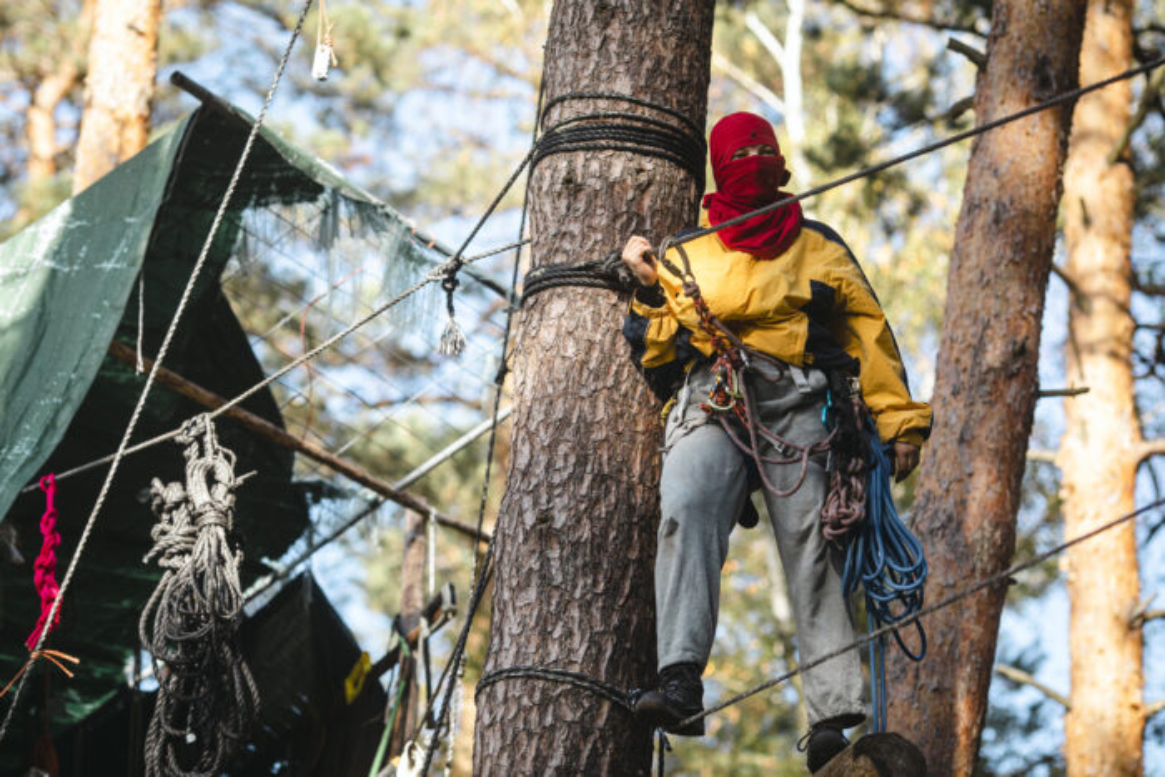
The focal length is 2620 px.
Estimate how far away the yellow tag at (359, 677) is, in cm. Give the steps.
Endpoints: (370, 656), (344, 698)
True size ≈ 21.8 cm
Size in the image = √((370 - 344)² + (698 - 656)²) = 49 px
Depth = focal length · true size / size in the image = 2620 · 21.8 / 49 = 1165.6 cm
